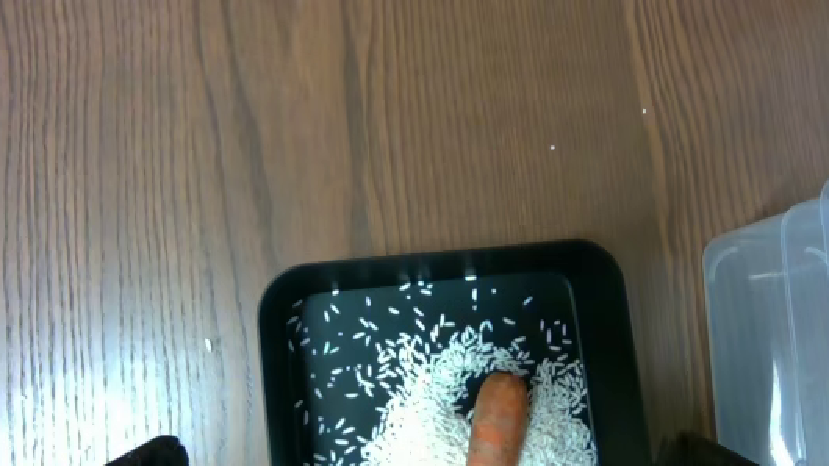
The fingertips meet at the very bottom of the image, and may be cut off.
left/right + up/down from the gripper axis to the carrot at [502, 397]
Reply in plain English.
In the gripper's own frame, pointing the fingers straight at the carrot at [502, 397] calls for a shift of 4.3cm right and 9.8cm down.
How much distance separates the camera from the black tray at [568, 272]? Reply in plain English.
The black tray at [568, 272] appears at a camera distance of 29.9cm.
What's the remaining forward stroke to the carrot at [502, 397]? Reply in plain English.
Counting only the direction the gripper points, the carrot at [502, 397] is ahead of the jaw tips by 14.1cm.
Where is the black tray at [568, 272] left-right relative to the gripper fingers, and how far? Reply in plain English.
Lining my fingers up with the black tray at [568, 272] takes a sideways move of 8.7cm right.
